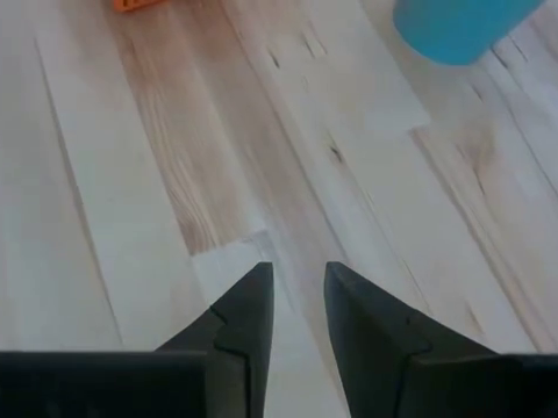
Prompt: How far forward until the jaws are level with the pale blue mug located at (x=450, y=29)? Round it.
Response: That'd be 17 centimeters.

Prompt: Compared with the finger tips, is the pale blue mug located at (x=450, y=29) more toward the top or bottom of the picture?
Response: The pale blue mug located at (x=450, y=29) is closer to the top edge than the finger tips.

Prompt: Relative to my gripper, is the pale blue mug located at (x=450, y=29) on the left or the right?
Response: Hmm, right.

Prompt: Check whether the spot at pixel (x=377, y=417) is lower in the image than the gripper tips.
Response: Yes.

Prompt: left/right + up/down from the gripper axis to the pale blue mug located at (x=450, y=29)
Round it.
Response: Move 11 centimeters right and 8 centimeters up.

